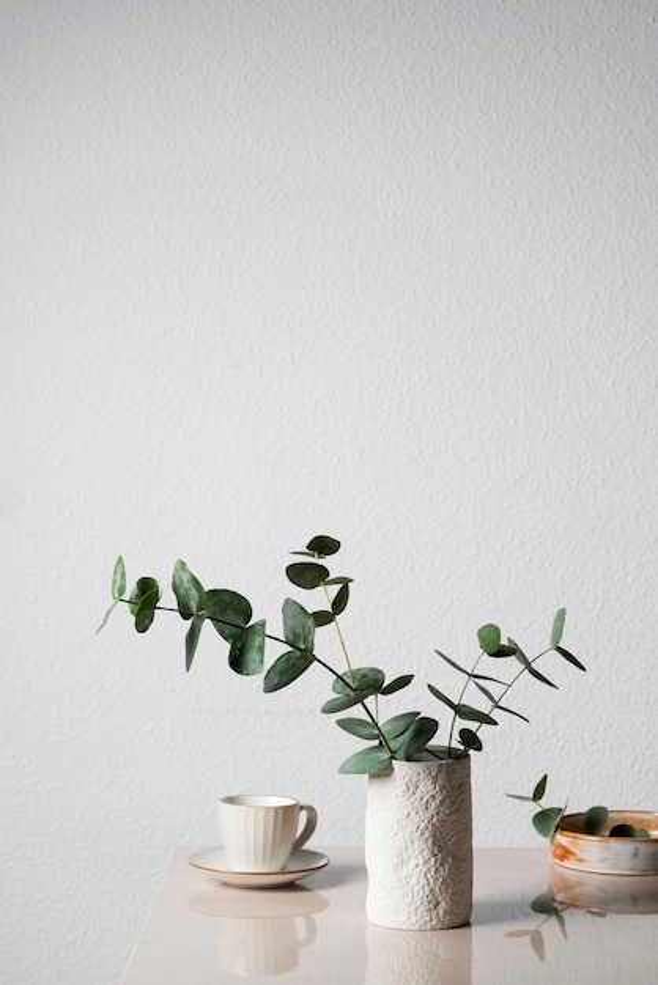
the white saucer at pixel <258, 878> camera depth ... 1.92m
distance from camera to point <282, 818> ... 1.94m
distance the white ceramic vase at pixel <419, 844> to the white saucer at pixel <258, 878> ... 0.20m
lens-to-green foliage at pixel <345, 682> distance ... 1.84m
